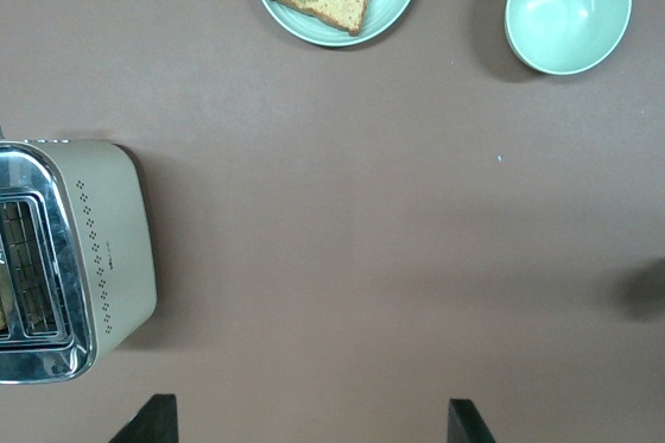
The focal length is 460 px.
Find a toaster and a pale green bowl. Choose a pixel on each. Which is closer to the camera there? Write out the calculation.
Toaster: at (55, 203), depth ≈ 44.1 cm
Pale green bowl: at (569, 6), depth ≈ 53.7 cm
Depths: 44.1 < 53.7
Closer to the camera: toaster
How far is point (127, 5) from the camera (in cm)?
56.1
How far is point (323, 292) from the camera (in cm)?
63.9
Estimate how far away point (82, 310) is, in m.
0.47
